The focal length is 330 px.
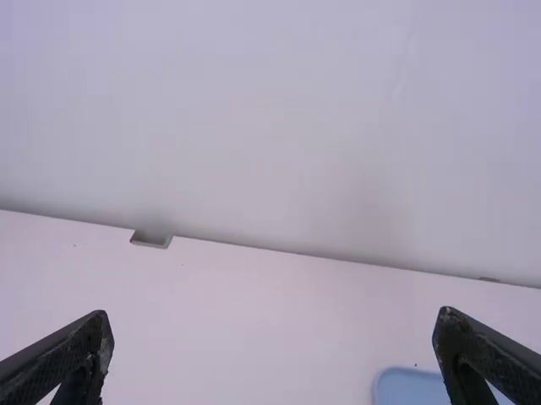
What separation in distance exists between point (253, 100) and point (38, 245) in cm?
40.6

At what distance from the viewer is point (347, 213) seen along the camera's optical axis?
0.511m

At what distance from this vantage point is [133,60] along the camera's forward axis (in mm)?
402

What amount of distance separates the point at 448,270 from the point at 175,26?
0.551m

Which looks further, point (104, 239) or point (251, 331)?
point (104, 239)

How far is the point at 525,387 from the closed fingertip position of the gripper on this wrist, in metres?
0.057

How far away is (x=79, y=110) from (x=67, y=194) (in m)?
0.172

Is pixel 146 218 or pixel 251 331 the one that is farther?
pixel 146 218

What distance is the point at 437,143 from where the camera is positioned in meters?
0.423

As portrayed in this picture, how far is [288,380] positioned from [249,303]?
0.117 meters

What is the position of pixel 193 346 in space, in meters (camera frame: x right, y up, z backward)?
(-0.099, -0.178, -0.419)

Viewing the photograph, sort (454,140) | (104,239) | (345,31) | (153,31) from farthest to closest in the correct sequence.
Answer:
(104,239)
(454,140)
(153,31)
(345,31)

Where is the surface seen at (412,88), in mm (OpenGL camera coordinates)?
(164, 138, -385)

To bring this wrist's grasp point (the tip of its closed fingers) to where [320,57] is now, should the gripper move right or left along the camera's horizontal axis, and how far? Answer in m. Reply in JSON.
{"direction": "right", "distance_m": 0.055}

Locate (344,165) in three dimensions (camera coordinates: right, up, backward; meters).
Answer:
(0.101, 0.056, -0.460)

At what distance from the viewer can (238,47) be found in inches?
14.92

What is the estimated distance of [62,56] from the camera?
410mm

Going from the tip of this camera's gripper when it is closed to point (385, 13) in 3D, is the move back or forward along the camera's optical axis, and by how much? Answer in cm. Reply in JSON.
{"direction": "forward", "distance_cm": 24.6}

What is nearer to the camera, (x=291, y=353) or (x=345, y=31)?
(x=345, y=31)

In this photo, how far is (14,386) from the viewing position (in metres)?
0.061

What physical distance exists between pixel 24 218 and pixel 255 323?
43.2 centimetres

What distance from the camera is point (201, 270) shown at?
1.671ft

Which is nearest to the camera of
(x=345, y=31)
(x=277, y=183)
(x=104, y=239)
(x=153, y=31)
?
(x=345, y=31)

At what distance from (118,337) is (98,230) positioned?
0.671ft

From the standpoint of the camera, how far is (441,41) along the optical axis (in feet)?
1.152

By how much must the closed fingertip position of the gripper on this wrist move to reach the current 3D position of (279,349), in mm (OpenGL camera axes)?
(9, -150, -331)

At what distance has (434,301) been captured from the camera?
0.505 m
